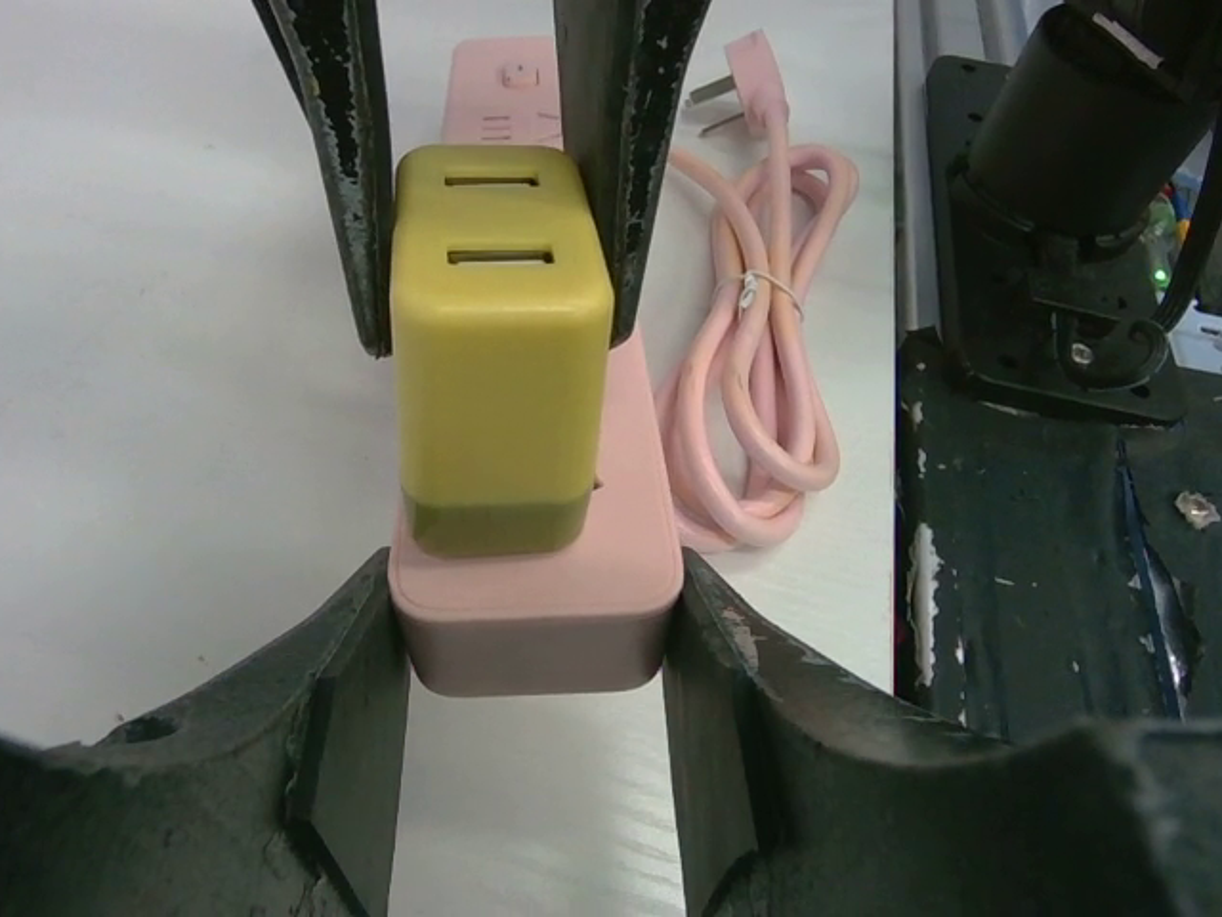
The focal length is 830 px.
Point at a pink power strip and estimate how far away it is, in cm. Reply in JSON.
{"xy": [535, 621], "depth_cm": 11.6}
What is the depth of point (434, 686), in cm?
12.8
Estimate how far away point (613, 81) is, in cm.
9.4
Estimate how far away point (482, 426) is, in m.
0.101
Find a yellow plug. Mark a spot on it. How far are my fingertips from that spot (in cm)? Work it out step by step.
Where the fingertips would meet: at (540, 565), depth ≈ 14.9 cm
Yellow plug: at (501, 285), depth ≈ 9.3 cm
Ahead = object depth - fingertip depth = 9.3 - 14.9 = -5.6 cm
Right of the fingertips ≈ -0.4 cm
Down from the fingertips ≈ -3.8 cm
Distance = √(ahead² + right² + down²) = √((-5.6)² + (-0.4)² + (-3.8)²) = 6.8 cm
